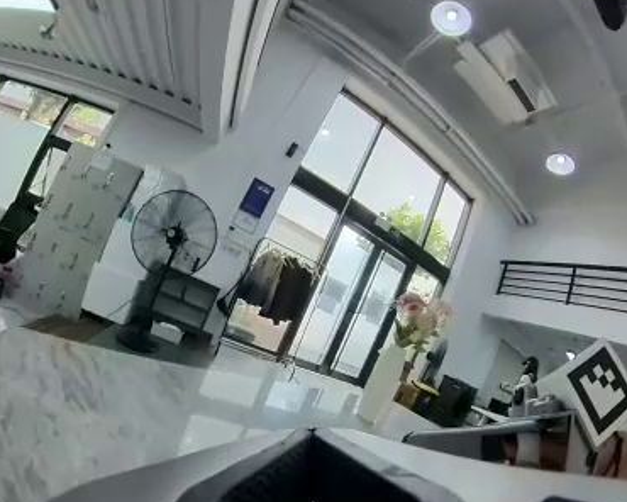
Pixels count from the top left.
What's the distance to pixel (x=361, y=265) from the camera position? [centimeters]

408.8 centimeters

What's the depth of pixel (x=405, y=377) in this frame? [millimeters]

3808 millimeters

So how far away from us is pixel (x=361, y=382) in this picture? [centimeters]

396.9 centimeters

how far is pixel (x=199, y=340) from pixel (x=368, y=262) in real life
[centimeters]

278.0 centimeters

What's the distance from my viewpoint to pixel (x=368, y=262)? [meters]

4.124 meters

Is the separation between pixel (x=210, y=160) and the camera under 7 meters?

yep

